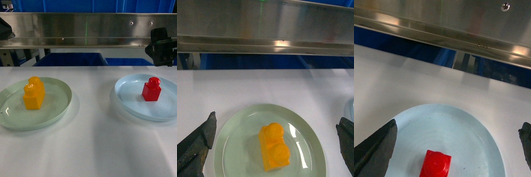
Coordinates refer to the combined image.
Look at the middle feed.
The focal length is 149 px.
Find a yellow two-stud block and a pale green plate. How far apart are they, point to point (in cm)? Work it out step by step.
Yellow two-stud block: at (274, 150), depth ≈ 20.4 cm
Pale green plate: at (237, 147), depth ≈ 24.6 cm
Gap in the image plane ≈ 6.0 cm
Depth gap = 24.6 - 20.4 = 4.2 cm
Straight-line distance = √(gap in the image plane² + depth gap²) = √(6.0² + 4.2²) = 7.3 cm
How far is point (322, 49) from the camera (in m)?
0.337
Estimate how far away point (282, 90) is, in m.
0.349
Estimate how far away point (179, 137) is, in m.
0.245
